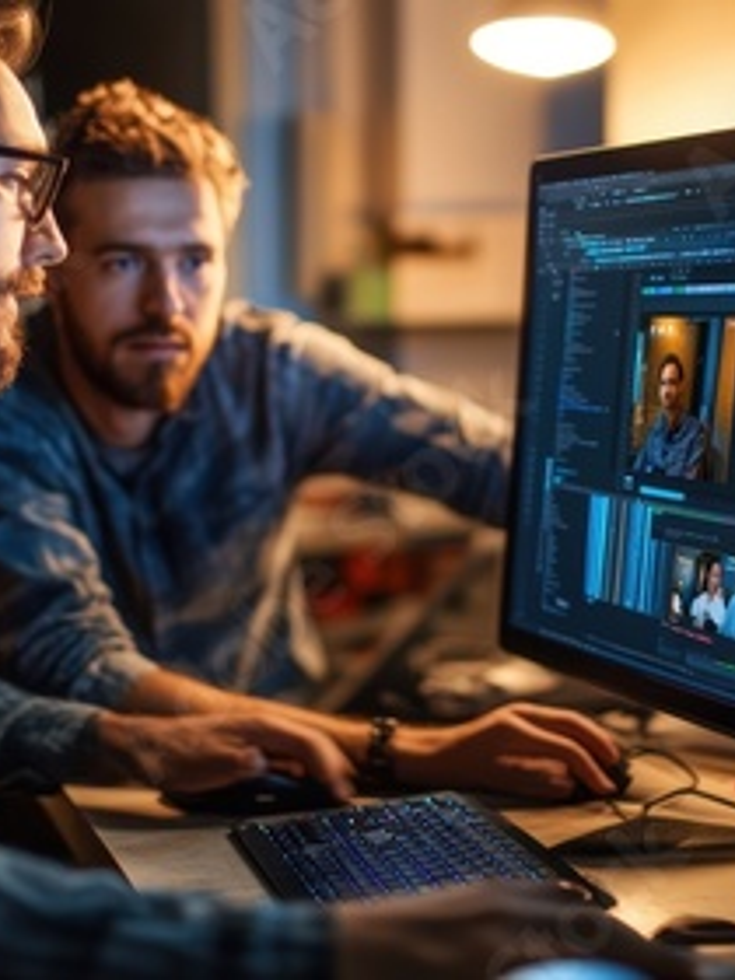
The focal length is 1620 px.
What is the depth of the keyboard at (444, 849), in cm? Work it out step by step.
Opposite edges: (230, 830), (613, 904)
Real span ≈ 28.0 cm
Span in the image = √((613 − 230)² + (904 − 830)²) = 390 px
Depth = focal length × real span ÷ span in the image = 1620 × 28.0 ÷ 390 = 116.3 cm
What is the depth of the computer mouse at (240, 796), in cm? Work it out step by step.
Opposite edges: (167, 803), (327, 788)
Real span ≈ 13.3 cm
Span in the image = √((327 − 167)² + (803 − 788)²) = 161 px
Depth = focal length × real span ÷ span in the image = 1620 × 13.3 ÷ 161 = 133.8 cm
